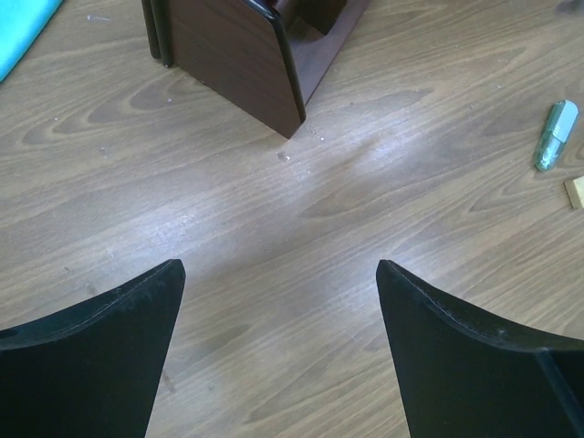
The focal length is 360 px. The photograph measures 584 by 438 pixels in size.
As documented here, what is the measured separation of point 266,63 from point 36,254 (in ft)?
0.749

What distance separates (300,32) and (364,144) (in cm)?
11.6

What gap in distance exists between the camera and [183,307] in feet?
0.972

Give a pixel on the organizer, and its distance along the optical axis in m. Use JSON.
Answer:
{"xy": [246, 46], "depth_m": 0.227}

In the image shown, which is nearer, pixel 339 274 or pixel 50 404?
pixel 50 404

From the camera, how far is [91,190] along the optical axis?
0.288m

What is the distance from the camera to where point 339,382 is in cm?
32.0

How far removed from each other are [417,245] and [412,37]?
0.706 feet

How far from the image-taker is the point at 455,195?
36.2 cm

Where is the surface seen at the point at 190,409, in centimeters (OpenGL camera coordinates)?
(-8.6, -15.3, -29.1)

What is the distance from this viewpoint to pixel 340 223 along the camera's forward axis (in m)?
0.333

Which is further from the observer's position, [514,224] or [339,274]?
[514,224]

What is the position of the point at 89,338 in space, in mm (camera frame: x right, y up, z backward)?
(-48, -27, -83)

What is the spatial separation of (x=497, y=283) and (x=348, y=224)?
17.3 centimetres

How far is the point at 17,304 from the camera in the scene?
27.0 cm

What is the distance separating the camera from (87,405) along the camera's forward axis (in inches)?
3.22

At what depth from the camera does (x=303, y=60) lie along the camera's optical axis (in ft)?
0.945

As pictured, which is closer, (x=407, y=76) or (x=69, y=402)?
(x=69, y=402)
